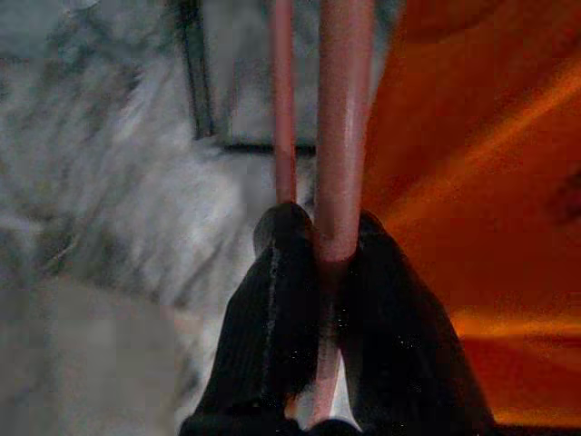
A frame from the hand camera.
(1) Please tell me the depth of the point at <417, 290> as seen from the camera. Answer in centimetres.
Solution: 6.5 centimetres
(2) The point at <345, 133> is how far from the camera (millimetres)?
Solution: 62 millimetres
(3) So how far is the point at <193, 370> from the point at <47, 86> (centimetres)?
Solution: 76.4 centimetres
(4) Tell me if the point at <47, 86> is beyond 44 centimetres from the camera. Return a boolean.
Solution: true
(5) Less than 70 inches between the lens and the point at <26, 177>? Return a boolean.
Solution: true
